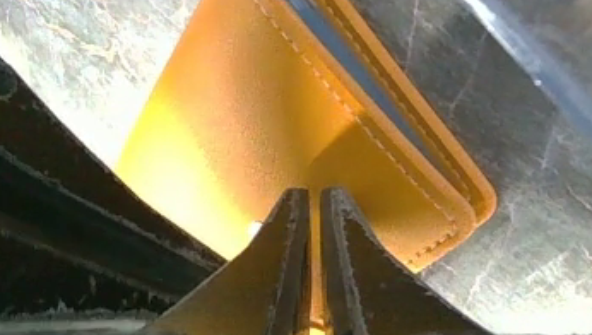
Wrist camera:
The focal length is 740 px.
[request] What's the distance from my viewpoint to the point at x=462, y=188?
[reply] 138 mm
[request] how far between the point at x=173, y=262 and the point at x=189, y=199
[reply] 48 mm
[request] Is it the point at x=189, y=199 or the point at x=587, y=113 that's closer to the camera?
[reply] The point at x=587, y=113
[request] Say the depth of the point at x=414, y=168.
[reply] 134 mm
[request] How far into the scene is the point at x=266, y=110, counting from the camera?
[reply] 154 mm
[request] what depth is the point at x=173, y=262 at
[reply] 141 mm
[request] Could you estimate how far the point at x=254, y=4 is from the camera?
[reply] 143 mm
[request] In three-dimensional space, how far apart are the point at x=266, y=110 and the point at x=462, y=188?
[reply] 44 mm
